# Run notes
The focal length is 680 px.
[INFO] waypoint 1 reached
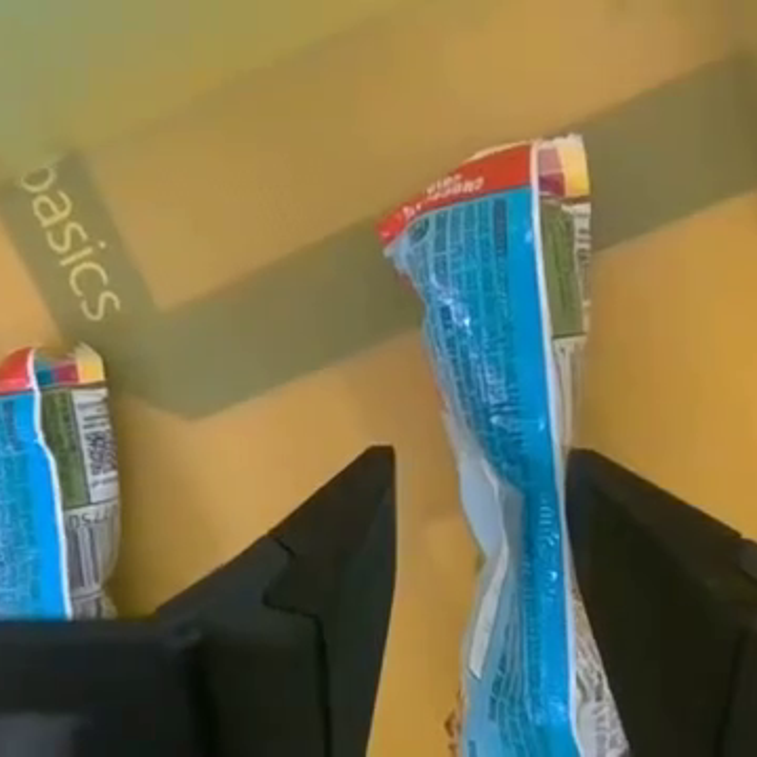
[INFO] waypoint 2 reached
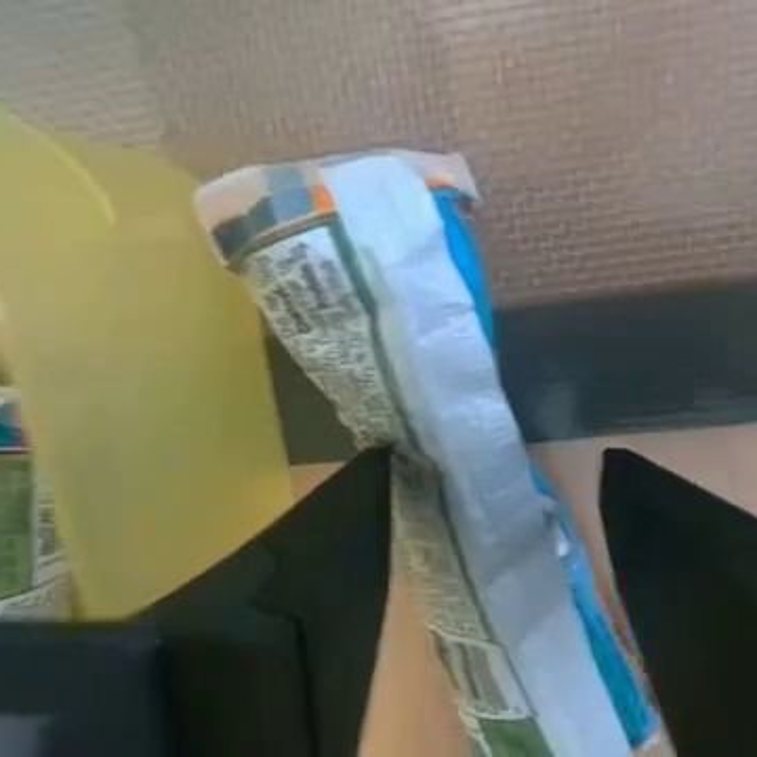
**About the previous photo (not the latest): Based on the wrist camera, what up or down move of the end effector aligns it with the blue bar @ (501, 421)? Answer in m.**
The TCP, moving up or down in the tool frame to center on the blue bar @ (501, 421), needs to go 0.006 m up.

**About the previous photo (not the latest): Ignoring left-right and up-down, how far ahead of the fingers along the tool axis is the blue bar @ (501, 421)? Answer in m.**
The remaining forward travel before the fingers are even with the blue bar @ (501, 421) is 0.013 m.

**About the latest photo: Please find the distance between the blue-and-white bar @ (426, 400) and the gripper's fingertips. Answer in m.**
The distance from the fingertips to the blue-and-white bar @ (426, 400) is 0.024 m.

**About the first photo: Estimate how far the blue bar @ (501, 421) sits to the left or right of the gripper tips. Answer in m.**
The side-to-side move that centers the gripper on the blue bar @ (501, 421) is 0.003 m right.

